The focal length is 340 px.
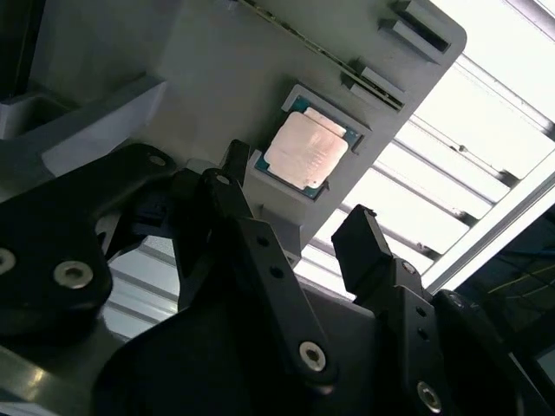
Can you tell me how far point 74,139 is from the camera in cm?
12.4

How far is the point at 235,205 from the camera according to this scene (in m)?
0.101

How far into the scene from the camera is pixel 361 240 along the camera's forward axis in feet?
0.448

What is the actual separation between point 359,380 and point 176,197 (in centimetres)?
7.0

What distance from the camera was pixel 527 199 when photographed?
253 millimetres

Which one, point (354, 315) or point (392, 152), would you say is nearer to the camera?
point (354, 315)

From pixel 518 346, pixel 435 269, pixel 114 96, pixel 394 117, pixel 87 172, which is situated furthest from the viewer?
pixel 518 346

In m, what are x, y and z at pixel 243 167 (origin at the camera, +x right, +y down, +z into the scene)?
(-0.012, -0.014, 0.128)

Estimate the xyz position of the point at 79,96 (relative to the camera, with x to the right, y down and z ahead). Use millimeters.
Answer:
(-125, -70, 217)

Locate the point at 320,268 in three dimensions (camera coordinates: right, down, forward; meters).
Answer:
(0.037, 0.053, 0.291)

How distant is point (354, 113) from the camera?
21.7 centimetres

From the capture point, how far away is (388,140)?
8.91 inches

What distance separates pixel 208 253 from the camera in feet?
0.319

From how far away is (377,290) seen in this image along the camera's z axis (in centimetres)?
11.2

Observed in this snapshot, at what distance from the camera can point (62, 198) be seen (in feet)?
0.243

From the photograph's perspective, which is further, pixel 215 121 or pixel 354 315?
pixel 215 121

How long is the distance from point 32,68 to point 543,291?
1.713m

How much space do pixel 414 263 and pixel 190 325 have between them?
256 mm

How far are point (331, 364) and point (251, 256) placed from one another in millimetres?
29

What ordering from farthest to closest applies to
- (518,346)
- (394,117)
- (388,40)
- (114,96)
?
(518,346) > (394,117) > (388,40) > (114,96)

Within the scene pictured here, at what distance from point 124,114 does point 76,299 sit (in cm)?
13.5

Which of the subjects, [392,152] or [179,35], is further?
[392,152]

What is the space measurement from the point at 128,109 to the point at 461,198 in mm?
233
